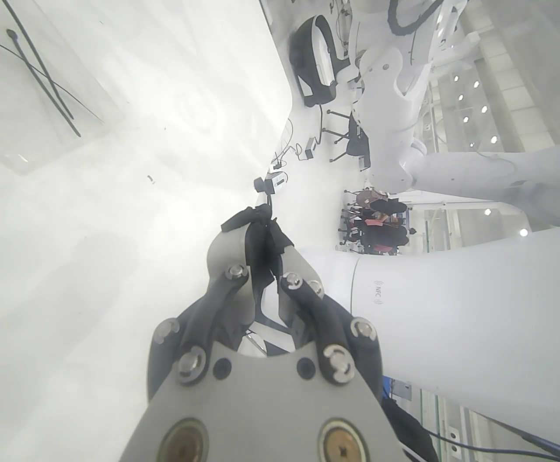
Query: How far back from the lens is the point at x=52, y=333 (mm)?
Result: 189 mm
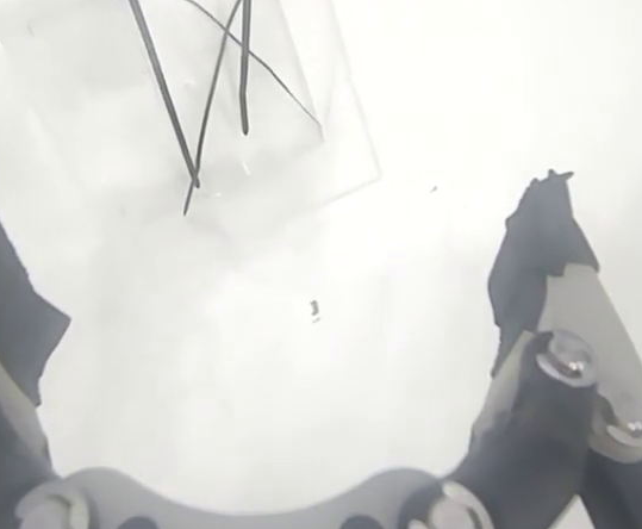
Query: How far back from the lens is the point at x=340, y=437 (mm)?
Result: 293 mm
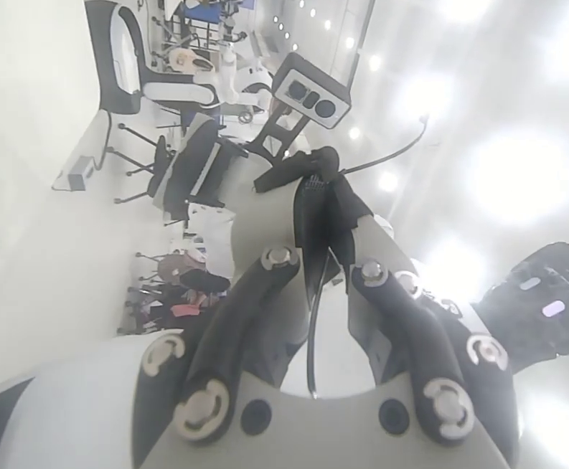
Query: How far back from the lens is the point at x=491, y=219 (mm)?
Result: 3527 mm
